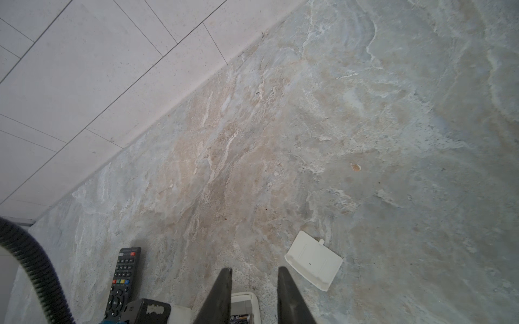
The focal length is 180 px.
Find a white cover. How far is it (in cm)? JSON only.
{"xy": [313, 260], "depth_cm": 19.2}
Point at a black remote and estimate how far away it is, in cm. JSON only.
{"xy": [124, 277], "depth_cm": 27.8}
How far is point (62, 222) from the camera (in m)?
0.45
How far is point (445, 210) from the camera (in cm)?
16.3
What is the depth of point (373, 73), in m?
0.24
